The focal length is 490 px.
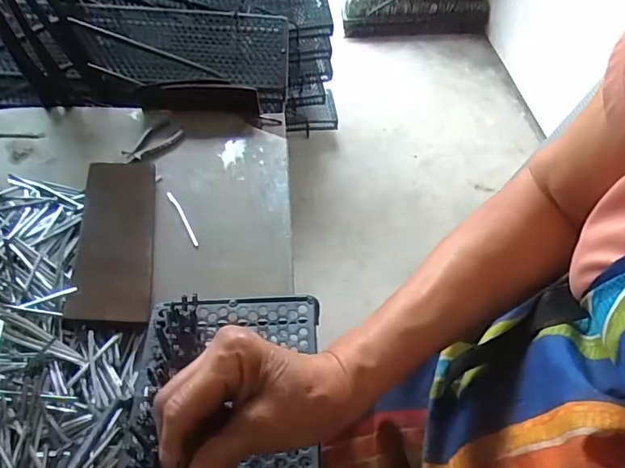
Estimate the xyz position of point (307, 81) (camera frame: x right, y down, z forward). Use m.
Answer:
(-0.015, -0.447, 1.420)

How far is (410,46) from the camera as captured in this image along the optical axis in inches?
77.21

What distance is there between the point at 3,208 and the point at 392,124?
4.145 feet

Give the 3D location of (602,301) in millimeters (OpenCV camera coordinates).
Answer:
(146, 34, 245)

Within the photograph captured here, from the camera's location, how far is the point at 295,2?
1265mm

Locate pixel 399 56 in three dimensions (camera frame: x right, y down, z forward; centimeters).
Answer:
(34.1, -70.0, 191.2)

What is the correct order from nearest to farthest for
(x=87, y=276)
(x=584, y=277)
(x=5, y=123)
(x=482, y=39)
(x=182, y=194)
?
1. (x=584, y=277)
2. (x=87, y=276)
3. (x=182, y=194)
4. (x=5, y=123)
5. (x=482, y=39)

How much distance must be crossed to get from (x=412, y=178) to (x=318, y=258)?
0.433m

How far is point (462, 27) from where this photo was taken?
6.743ft

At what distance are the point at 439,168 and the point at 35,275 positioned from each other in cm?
119.1

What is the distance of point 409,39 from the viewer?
2.015 metres

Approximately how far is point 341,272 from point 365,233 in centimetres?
15.6

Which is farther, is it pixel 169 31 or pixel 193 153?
pixel 169 31

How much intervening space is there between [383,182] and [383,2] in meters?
0.984

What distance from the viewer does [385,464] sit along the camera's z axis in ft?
1.388

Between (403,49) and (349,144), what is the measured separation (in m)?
0.650

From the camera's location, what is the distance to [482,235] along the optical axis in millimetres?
339

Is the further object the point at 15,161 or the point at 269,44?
the point at 269,44

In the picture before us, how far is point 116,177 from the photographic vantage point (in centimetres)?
64.1

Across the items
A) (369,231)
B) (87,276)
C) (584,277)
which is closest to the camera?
(584,277)

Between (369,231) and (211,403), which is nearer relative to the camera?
(211,403)

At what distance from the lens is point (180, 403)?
0.849 ft

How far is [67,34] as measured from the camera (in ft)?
2.252
